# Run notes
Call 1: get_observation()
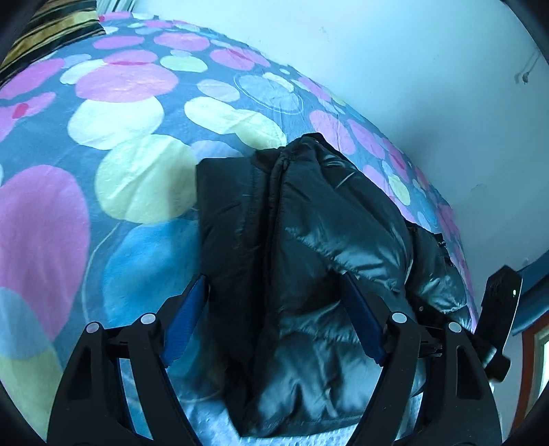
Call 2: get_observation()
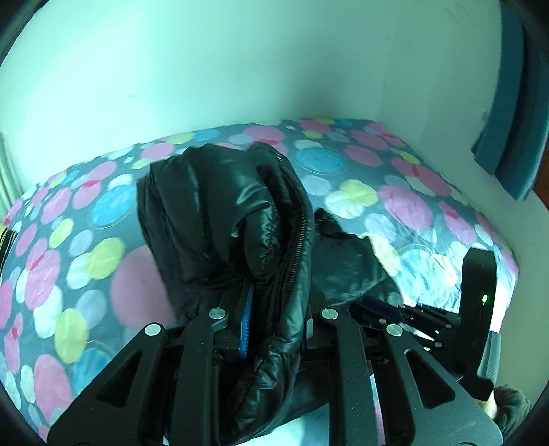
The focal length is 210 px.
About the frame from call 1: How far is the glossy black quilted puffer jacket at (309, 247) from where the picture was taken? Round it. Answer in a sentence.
I'd estimate 12 centimetres.

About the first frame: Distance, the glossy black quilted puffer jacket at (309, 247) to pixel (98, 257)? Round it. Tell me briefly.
Roughly 14 centimetres.

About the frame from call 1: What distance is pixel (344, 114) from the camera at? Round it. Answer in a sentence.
Its depth is about 55 centimetres.

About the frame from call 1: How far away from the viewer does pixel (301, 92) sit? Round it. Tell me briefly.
Somewhere near 46 centimetres.

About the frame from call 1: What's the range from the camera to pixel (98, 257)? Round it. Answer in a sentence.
It's about 10 centimetres away.

